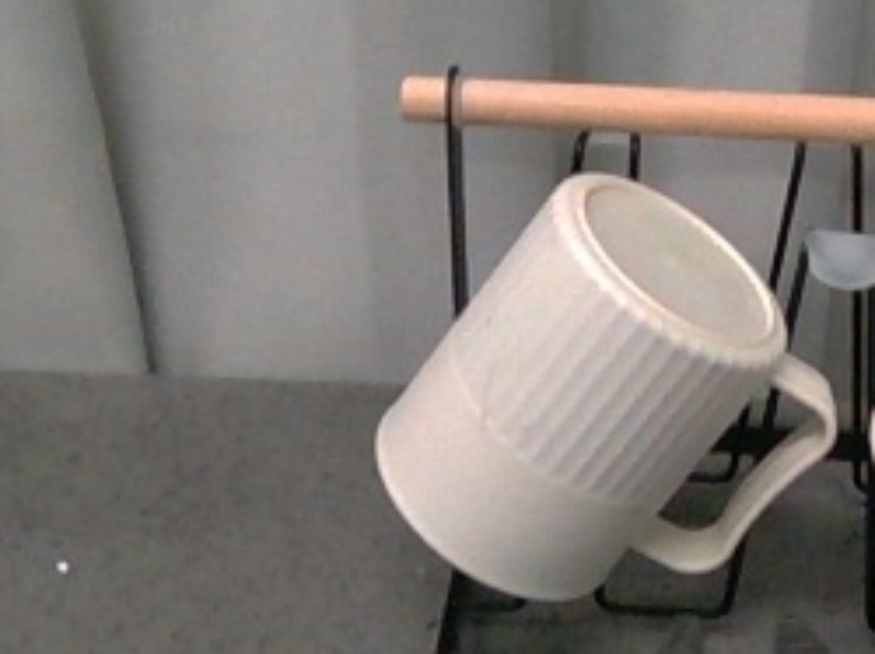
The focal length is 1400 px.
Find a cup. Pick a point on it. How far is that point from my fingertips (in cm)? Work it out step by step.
Where the fingertips would meet: pixel (704, 652), depth ≈ 10.0 cm
Cup: pixel (617, 337), depth ≈ 34.5 cm
Ahead = object depth - fingertip depth = 34.5 - 10.0 = 24.5 cm
Right of the fingertips ≈ -0.2 cm
Down from the fingertips ≈ -2.3 cm
Straight-line distance = √(ahead² + right² + down²) = √(24.5² + (-0.2)² + (-2.3)²) = 24.6 cm
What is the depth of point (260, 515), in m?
0.512
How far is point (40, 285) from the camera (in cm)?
56.2
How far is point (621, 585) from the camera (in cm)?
47.3
